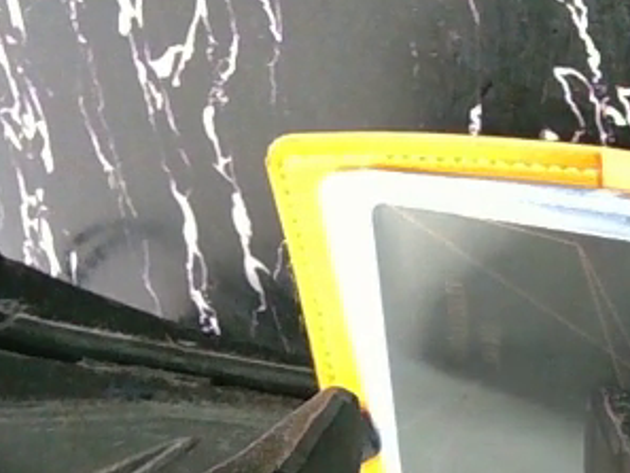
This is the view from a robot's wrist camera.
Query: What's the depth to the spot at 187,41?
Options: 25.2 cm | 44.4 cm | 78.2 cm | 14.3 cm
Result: 25.2 cm
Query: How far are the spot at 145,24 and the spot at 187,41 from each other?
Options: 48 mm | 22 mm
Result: 22 mm
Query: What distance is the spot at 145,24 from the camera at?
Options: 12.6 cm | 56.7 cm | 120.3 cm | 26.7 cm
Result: 26.7 cm
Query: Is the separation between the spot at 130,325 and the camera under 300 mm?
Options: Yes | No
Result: Yes
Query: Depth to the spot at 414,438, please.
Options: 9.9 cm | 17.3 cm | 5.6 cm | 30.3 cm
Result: 17.3 cm
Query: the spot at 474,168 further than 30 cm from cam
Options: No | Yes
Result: No
